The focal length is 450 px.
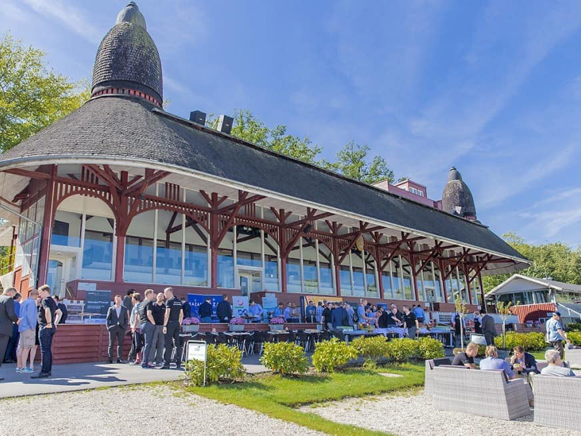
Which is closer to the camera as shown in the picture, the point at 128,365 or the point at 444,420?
the point at 444,420

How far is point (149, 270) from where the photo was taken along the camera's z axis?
14.4 metres

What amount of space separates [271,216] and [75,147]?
29.0 feet

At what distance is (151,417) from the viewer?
17.1ft

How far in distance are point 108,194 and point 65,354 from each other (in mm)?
5412

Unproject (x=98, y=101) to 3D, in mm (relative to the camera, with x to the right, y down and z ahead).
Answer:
(-6385, -3862, 14943)

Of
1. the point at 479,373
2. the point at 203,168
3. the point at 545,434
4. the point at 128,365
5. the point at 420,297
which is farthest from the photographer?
the point at 420,297

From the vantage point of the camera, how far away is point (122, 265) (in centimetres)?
1347

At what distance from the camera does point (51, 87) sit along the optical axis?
84.2ft

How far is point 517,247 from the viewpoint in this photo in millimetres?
52873

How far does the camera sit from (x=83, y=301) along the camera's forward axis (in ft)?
37.9

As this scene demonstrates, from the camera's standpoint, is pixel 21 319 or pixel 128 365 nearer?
pixel 21 319

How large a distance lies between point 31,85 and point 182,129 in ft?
51.1

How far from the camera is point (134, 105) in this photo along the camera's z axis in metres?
14.7

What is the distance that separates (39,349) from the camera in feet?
33.7

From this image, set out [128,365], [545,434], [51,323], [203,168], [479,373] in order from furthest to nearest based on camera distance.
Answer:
[203,168] → [128,365] → [51,323] → [479,373] → [545,434]

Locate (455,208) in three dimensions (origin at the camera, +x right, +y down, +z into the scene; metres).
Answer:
(12.57, -0.68, 33.66)

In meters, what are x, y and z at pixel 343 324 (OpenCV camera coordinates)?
(1.75, 3.48, 14.50)

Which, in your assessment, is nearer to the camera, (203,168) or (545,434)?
(545,434)

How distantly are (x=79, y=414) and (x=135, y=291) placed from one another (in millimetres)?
7393

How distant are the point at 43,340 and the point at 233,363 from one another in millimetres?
3334

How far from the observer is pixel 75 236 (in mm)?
13537

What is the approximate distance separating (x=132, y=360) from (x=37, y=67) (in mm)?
22484
